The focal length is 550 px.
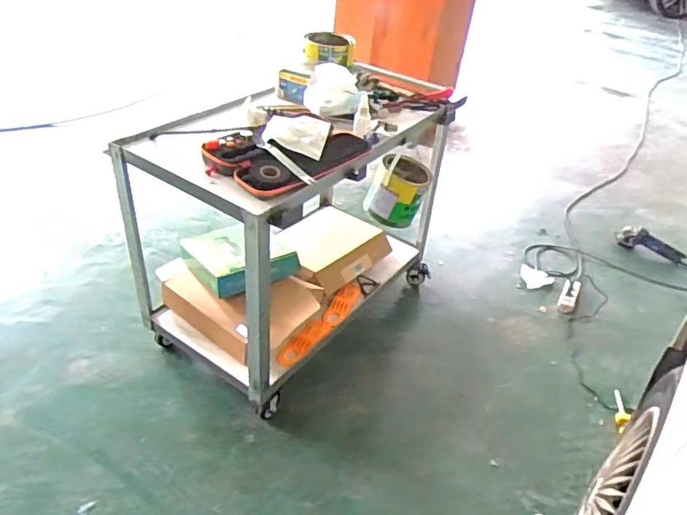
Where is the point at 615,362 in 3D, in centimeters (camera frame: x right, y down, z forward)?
(90.4, 35.0, 181.8)

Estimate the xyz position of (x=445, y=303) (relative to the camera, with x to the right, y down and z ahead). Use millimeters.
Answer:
(385, 175, 2073)

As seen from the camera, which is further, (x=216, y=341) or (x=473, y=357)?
(x=473, y=357)

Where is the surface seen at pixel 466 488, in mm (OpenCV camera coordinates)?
(343, 644, 1529)

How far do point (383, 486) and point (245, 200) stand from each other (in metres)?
0.896

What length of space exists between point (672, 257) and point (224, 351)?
1955mm

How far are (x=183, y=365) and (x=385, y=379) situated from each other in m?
0.624

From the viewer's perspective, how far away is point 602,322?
2030mm

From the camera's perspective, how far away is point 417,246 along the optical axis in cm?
205.4

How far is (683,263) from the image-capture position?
237.4cm

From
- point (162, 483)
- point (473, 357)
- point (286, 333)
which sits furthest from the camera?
point (473, 357)

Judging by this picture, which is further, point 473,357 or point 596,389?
point 473,357

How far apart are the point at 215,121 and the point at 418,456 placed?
110.0 cm

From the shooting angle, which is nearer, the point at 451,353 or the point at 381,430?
the point at 381,430

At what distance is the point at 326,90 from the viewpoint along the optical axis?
1.535 m

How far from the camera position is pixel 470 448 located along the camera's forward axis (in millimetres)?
1601

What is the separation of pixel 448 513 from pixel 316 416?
17.53 inches

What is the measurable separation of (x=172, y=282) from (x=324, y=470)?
724 millimetres

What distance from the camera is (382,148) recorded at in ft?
4.789

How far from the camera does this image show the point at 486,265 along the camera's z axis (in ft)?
7.156

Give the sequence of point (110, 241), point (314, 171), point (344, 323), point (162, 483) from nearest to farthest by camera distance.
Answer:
point (314, 171) < point (162, 483) < point (344, 323) < point (110, 241)

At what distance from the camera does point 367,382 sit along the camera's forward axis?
5.645ft

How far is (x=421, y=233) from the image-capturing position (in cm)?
206.0
